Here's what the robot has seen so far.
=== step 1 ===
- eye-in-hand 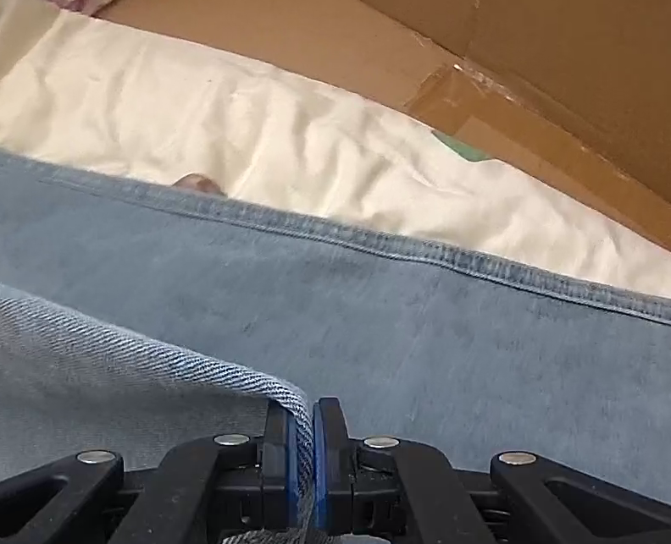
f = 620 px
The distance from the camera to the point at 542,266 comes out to 333 millimeters.
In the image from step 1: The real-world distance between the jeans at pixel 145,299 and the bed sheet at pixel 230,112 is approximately 132 millimeters.
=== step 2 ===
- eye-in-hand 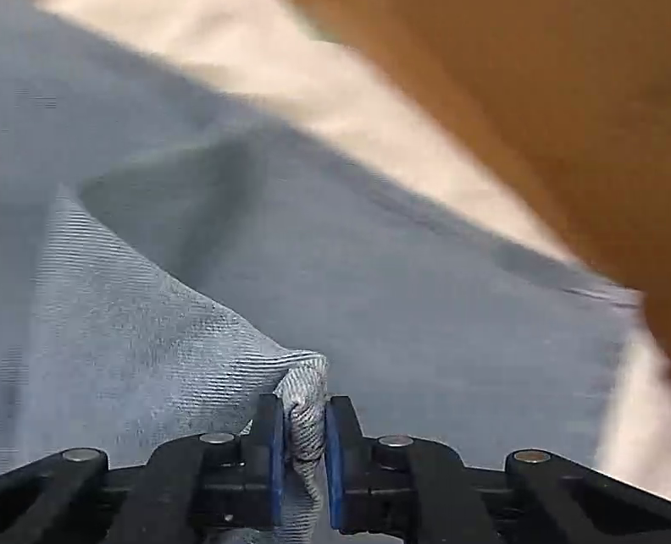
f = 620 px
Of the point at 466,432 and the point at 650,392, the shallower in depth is the point at 466,432.
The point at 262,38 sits 308 millimeters from the camera.
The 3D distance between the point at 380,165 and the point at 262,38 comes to 89 millimeters.
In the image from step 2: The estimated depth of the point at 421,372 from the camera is 283 millimeters.
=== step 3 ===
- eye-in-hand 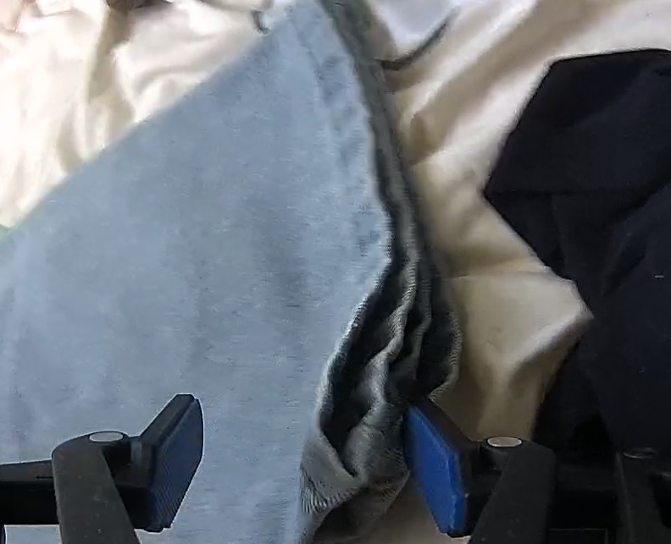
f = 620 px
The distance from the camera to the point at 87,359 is 284 millimeters.
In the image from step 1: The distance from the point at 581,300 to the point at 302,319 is 147 millimeters.
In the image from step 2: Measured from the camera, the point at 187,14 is 290 millimeters away.
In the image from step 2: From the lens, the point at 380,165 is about 313 millimeters away.
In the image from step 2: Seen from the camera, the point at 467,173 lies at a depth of 337 millimeters.
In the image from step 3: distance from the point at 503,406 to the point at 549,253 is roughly 50 millimeters
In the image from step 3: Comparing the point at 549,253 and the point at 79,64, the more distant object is the point at 79,64.
